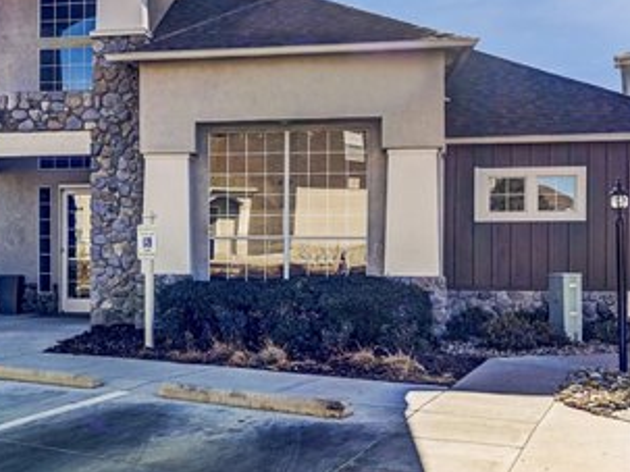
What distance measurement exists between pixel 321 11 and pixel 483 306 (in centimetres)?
605

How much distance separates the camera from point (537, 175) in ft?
41.2

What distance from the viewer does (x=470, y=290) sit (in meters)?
12.7

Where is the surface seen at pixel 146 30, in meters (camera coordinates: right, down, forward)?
(-3.03, -3.70, 12.71)

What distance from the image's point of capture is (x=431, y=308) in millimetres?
10884

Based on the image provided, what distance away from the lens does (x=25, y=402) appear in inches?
287

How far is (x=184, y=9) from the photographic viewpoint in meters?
14.4

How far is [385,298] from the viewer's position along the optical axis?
10.1 m

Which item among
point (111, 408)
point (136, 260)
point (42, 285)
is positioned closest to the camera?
point (111, 408)

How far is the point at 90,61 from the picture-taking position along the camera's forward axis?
47.1 feet

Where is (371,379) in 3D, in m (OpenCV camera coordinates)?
(0.69, 1.76, 8.47)

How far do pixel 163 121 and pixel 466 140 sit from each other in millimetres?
5391

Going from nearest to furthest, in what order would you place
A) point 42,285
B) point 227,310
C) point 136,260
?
point 227,310 → point 136,260 → point 42,285

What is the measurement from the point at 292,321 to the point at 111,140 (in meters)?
5.25

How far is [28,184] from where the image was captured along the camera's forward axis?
15034 mm

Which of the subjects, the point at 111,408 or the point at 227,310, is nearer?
the point at 111,408

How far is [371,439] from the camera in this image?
5791 millimetres

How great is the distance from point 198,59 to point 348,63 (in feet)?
8.29

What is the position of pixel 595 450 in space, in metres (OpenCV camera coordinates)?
(2.27, 1.73, 5.54)

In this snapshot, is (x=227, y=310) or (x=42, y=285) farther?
(x=42, y=285)

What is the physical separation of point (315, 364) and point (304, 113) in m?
4.34

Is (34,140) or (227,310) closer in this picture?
(227,310)

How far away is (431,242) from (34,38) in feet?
30.8
